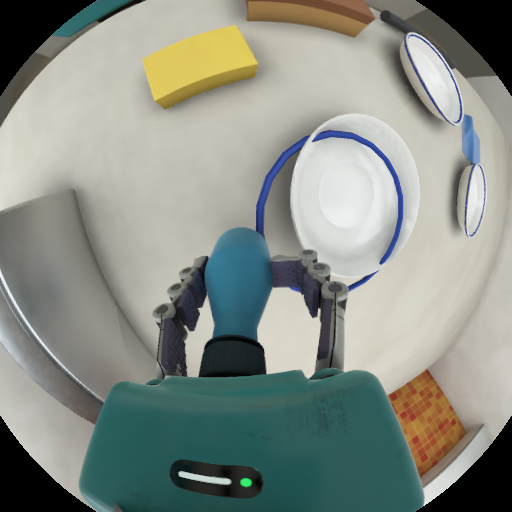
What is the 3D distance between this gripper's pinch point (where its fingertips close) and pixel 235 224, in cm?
9.7

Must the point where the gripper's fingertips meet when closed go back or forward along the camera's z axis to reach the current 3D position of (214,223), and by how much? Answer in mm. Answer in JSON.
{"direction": "forward", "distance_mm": 77}

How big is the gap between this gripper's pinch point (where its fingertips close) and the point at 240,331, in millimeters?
73

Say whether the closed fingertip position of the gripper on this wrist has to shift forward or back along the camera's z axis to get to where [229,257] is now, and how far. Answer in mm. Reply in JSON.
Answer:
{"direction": "back", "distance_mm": 27}

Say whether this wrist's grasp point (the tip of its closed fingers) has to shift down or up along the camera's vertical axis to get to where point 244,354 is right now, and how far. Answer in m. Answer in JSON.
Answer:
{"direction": "down", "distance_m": 0.029}

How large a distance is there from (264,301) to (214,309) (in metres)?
0.032

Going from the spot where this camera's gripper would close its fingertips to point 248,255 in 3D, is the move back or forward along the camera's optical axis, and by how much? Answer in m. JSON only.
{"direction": "back", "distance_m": 0.025}

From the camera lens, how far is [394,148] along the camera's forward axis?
160 mm

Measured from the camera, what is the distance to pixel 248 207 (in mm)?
222

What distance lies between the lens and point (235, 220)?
0.227 metres

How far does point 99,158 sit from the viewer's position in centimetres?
16.2

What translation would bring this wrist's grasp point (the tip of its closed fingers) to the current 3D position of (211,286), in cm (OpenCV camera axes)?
(-2.0, 0.9, -3.6)

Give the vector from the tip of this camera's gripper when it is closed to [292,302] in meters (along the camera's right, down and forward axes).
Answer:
(0.070, 0.067, 0.145)

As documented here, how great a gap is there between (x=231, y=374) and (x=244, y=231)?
0.406ft

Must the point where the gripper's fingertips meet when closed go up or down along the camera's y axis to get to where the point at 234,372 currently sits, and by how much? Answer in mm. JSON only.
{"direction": "down", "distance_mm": 32}

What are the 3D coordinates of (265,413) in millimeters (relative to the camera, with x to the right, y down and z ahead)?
(2, 34, 29)

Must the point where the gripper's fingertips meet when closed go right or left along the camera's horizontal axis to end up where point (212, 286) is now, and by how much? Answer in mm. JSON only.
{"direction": "left", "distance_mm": 19}

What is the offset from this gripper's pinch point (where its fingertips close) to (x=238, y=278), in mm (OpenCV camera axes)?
(-2, 2, -41)

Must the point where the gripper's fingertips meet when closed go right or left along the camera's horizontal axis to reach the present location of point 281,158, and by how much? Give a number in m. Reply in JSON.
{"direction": "right", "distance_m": 0.032}

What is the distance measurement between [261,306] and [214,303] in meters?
0.028
